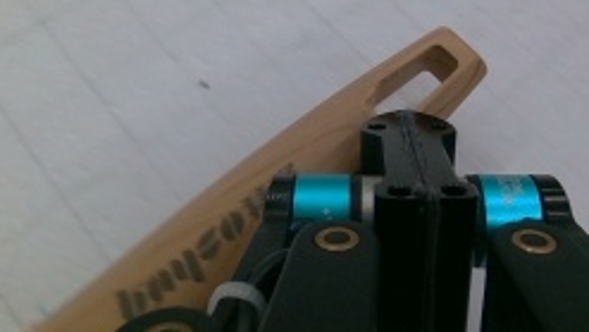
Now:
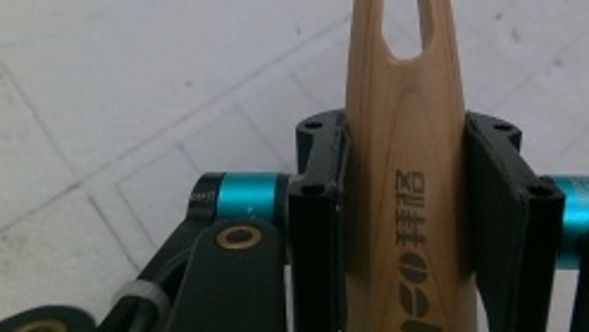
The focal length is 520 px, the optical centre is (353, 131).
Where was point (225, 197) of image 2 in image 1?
on the gripper
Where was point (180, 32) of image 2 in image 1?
out of view
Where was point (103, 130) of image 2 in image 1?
out of view
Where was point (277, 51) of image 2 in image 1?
out of view
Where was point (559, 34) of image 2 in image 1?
out of view
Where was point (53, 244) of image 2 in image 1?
out of view
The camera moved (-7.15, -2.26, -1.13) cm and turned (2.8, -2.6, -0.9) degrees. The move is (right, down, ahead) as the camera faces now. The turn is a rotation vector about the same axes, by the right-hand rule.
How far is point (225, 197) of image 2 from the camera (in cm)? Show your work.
Match in image 1: it moves with the camera, so can't triangulate
Depth ~ 8.2 cm
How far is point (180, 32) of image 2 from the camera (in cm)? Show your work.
Match in image 1: out of view, so can't triangulate
Depth ~ 16.6 cm
